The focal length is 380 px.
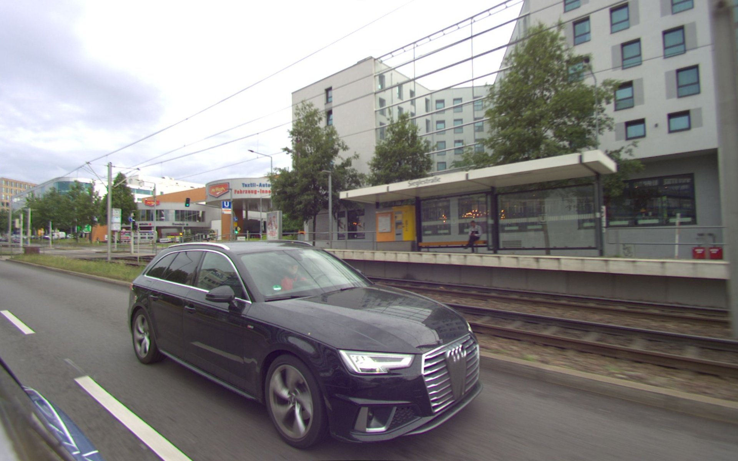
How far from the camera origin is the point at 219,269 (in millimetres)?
5312

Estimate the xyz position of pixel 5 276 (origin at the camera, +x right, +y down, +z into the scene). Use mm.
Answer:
(-14706, 1906, 15761)

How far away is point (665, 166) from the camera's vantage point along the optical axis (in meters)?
27.6

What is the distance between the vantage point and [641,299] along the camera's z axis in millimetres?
10347

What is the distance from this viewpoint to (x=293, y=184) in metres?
40.3

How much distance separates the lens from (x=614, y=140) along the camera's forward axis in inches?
1104

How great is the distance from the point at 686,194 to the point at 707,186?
1.18 meters

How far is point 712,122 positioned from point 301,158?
108ft

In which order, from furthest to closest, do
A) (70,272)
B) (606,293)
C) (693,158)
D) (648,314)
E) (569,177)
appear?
(693,158) → (70,272) → (569,177) → (606,293) → (648,314)

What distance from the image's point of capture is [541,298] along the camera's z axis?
422 inches

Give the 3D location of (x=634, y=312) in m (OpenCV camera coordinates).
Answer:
(5.69, 1.70, 8.07)

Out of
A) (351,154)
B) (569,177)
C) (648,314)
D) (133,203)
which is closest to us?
(648,314)

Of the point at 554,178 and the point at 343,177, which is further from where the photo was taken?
the point at 343,177

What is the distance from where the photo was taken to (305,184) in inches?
1413

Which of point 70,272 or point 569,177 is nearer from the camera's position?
point 569,177

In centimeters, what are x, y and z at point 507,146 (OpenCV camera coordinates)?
(904, -506, 2410)

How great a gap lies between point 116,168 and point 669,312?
34.9 meters

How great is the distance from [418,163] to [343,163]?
1637cm

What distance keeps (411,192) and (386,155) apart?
59.0 feet

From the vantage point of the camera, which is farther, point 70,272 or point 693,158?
point 693,158

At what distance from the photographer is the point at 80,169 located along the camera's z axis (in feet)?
99.5

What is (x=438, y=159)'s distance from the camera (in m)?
52.6

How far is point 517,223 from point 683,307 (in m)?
6.17
